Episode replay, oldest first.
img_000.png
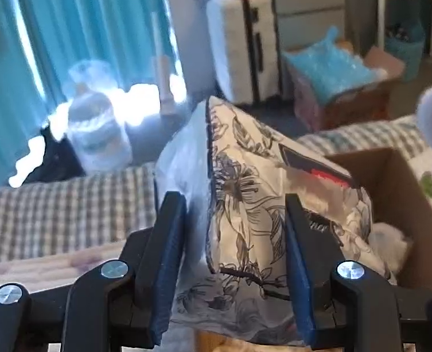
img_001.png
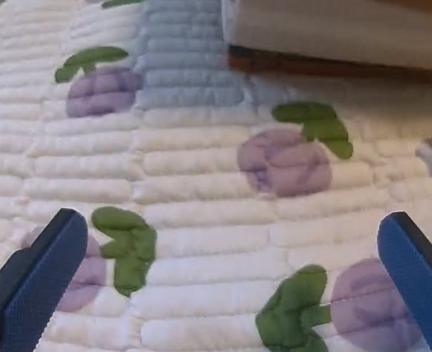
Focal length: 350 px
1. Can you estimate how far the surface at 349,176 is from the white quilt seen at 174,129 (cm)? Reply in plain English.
Straight-line distance, the white quilt seen at 174,129 to the surface at 349,176: 9.7 centimeters.
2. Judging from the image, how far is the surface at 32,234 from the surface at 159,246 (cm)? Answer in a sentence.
Measured in 3D, the distance from the surface at 32,234 to the surface at 159,246 is 6.5 centimeters.
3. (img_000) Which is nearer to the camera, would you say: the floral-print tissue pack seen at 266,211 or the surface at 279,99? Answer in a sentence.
When the floral-print tissue pack seen at 266,211 and the surface at 279,99 are compared by distance to the camera, the closer is the floral-print tissue pack seen at 266,211.
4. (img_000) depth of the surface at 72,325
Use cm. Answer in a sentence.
The surface at 72,325 appears at a camera distance of 6.2 centimeters.
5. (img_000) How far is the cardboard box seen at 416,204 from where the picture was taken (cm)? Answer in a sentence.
The depth of the cardboard box seen at 416,204 is 30.7 centimeters.
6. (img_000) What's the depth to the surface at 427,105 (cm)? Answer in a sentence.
Seen from the camera, the surface at 427,105 lies at a depth of 13.6 centimeters.
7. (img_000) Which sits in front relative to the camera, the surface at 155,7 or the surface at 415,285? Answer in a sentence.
Depth-wise, of the surface at 155,7 and the surface at 415,285, the nearer is the surface at 415,285.
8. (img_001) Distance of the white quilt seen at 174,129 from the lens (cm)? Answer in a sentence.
In camera coordinates, the white quilt seen at 174,129 has a depth of 19.2 centimeters.
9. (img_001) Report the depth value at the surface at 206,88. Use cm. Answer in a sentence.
The surface at 206,88 sits 20.6 centimeters from the camera.
